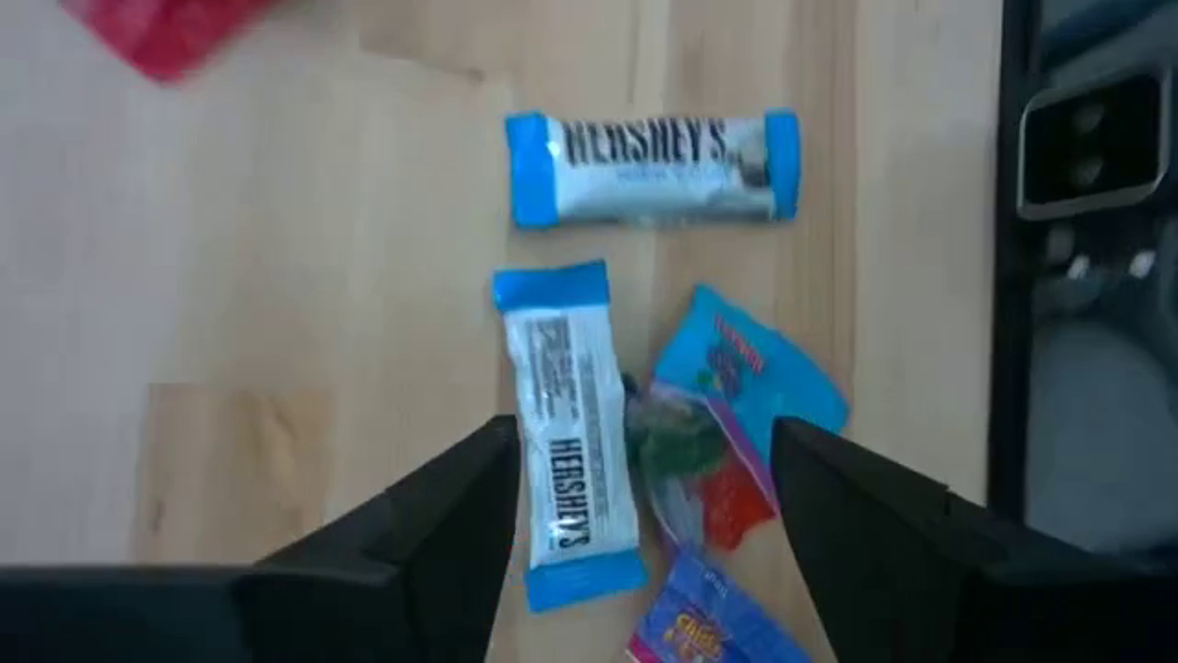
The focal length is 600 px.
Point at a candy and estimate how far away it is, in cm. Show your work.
Position in the image: (656, 166)
Edges: (653, 118), (655, 219)
Apparent size = sqrt((655 - 653)^2 + (219 - 118)^2) = 101 px
Real size: about 2.9 cm
Distance from the camera = focal length * real size / apparent size = 600 * 2.9 / 101 = 17.2 cm
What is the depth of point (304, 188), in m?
0.156
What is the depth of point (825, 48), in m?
0.205
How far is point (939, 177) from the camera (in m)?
0.220
